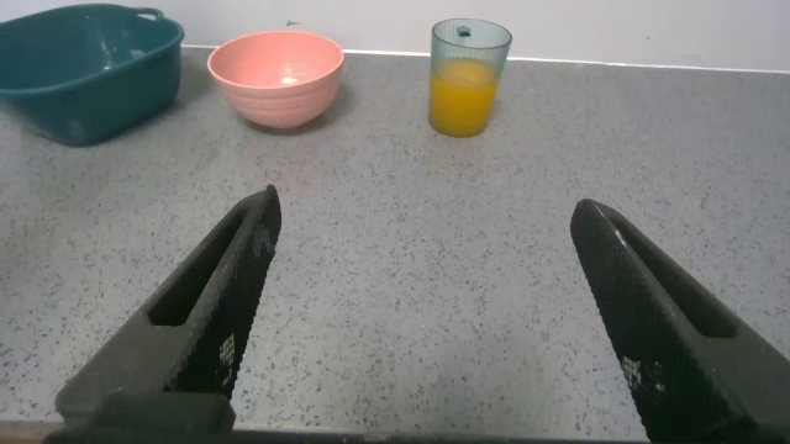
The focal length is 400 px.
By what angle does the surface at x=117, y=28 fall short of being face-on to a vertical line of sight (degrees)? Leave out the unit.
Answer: 67
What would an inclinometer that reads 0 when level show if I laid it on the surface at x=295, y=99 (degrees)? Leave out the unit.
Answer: 74
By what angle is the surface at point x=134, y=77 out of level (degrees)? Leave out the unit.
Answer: 74
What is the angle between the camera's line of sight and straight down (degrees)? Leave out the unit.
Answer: 45
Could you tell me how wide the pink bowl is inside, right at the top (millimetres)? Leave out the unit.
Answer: 142
